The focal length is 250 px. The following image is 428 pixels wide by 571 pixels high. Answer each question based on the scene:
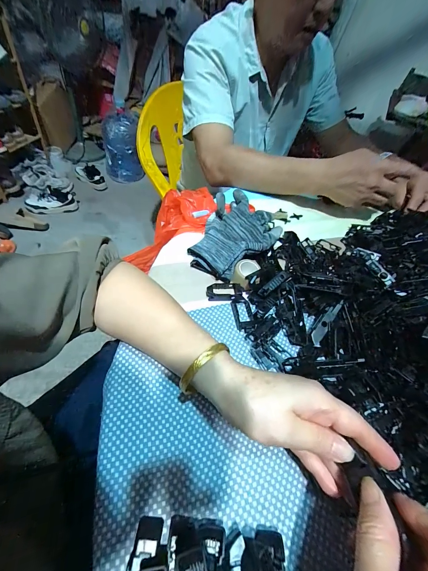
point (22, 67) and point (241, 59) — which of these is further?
point (22, 67)

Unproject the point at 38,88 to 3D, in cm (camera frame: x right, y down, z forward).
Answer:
(-123.8, -138.4, 178.1)

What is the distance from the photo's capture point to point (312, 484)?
8.83 inches

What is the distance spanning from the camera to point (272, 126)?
2.388 ft

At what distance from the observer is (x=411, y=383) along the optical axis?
10.53 inches

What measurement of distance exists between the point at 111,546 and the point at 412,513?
20.1cm

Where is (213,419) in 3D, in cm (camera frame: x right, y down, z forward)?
(0.0, 13.1, 24.8)

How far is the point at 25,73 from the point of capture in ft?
5.47

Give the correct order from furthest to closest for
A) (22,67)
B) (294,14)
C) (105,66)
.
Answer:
1. (105,66)
2. (22,67)
3. (294,14)

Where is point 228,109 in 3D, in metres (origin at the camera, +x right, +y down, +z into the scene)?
(0.034, -0.403, 0.579)

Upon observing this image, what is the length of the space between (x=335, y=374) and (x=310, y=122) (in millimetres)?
788

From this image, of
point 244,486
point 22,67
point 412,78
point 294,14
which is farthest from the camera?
point 412,78

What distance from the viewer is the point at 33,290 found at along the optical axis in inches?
8.86

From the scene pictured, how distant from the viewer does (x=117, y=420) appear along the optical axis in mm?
236

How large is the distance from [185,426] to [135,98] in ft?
8.43

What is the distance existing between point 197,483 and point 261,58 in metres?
0.79

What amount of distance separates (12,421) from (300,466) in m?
0.24

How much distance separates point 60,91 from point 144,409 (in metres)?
2.45

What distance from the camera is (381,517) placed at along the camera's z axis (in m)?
0.15

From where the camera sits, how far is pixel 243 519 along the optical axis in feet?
0.67

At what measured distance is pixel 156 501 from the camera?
0.20 m

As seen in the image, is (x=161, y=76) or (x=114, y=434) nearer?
(x=114, y=434)

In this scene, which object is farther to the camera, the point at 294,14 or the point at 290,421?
the point at 294,14
